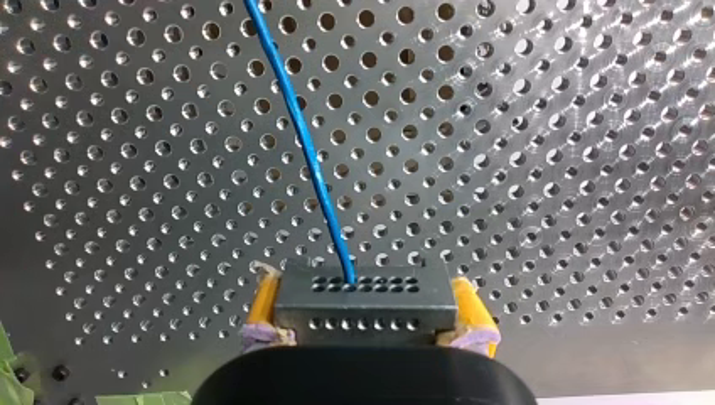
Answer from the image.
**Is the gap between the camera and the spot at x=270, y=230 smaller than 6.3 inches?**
No.

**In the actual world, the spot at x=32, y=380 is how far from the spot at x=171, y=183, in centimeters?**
Approximately 19.4 centimeters.

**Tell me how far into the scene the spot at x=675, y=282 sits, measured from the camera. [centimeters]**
31.8 centimeters.

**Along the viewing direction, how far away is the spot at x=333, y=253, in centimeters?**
The spot at x=333, y=253 sits about 31.6 centimeters away.

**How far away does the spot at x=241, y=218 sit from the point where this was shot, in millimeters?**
That's 307 millimeters.

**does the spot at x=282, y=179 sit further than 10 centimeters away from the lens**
Yes.

